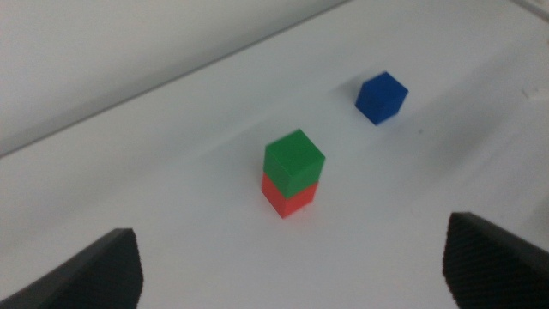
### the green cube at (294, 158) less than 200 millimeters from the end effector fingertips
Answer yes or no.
no

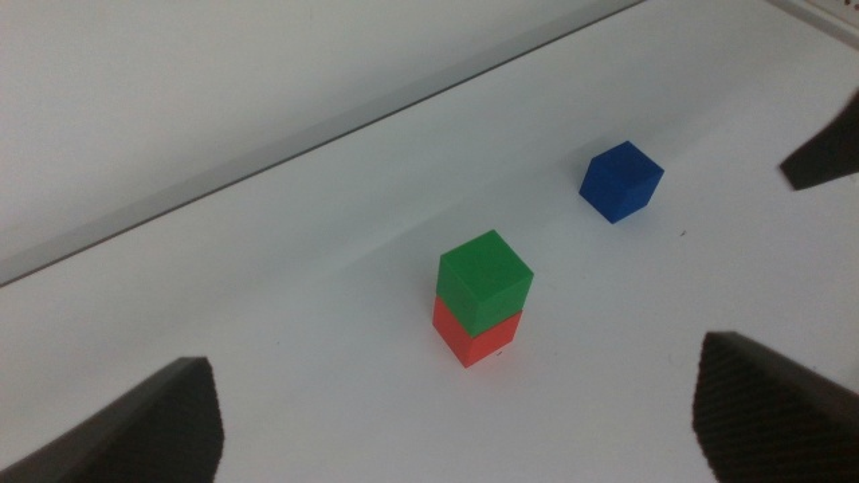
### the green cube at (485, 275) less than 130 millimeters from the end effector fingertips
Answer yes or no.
no

